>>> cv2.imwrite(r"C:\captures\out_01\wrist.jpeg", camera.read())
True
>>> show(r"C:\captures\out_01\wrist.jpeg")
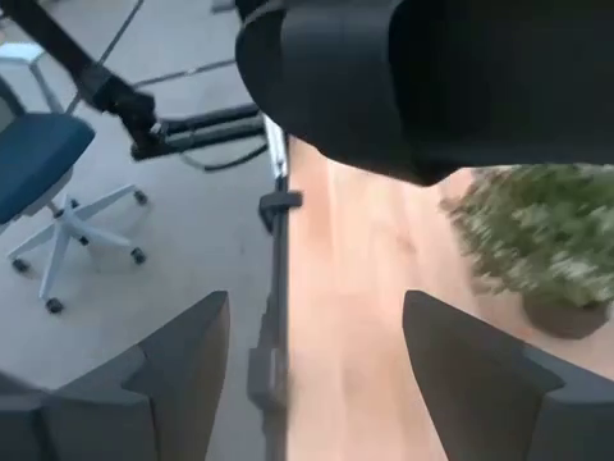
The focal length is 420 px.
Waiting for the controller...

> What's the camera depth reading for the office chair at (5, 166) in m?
about 1.48 meters
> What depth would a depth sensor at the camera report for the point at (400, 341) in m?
about 0.42 meters
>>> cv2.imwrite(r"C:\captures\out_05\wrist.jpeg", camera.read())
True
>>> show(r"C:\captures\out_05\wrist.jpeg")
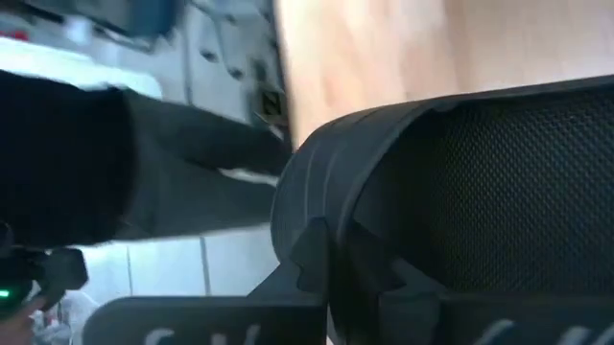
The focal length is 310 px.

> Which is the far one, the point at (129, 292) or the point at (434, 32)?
the point at (129, 292)
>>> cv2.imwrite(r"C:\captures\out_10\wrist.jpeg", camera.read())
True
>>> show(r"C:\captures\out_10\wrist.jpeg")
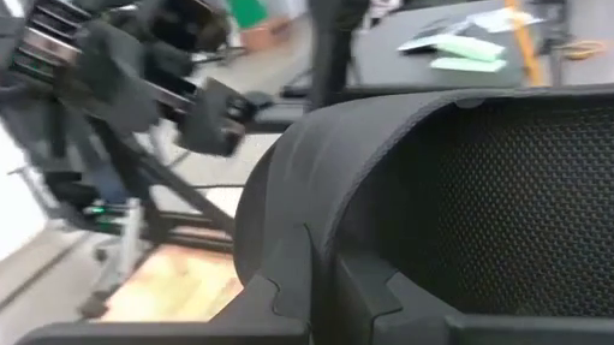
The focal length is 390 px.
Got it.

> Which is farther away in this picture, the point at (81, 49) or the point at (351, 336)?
the point at (81, 49)
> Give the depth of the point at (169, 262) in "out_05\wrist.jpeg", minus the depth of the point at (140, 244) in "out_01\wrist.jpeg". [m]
1.04 meters
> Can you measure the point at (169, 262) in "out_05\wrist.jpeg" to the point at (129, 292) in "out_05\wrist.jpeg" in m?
about 1.07 meters
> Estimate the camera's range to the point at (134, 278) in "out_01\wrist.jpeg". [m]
about 1.71 meters
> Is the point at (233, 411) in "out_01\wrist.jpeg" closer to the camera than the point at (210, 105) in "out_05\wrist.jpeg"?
yes
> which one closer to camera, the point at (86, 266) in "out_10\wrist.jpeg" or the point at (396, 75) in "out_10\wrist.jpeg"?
the point at (396, 75) in "out_10\wrist.jpeg"
